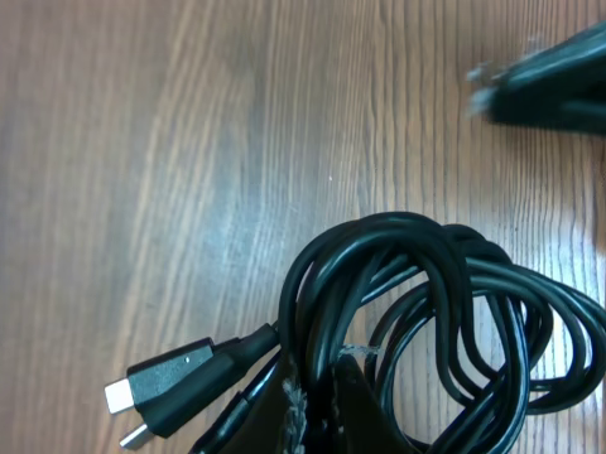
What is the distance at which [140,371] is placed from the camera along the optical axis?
10.8cm

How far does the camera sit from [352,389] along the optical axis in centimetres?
7.5

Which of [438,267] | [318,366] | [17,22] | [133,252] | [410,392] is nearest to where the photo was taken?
[318,366]

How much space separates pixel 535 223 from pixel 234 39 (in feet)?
0.912

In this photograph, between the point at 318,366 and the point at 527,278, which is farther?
the point at 527,278

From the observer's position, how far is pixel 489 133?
314 millimetres

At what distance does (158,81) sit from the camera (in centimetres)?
33.0

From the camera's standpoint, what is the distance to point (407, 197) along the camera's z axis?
1.017 feet

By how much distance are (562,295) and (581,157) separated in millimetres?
240

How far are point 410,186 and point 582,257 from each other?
14.2cm

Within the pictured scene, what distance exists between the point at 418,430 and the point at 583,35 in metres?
0.279

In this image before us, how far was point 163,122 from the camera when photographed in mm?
325

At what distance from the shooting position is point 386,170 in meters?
0.313

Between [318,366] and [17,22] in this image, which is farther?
[17,22]

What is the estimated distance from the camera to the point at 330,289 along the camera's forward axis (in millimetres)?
102

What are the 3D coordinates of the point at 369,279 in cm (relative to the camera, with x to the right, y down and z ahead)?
(1.7, 1.3, 10.5)

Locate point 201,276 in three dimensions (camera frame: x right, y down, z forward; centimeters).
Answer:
(-7.5, 3.7, 30.9)
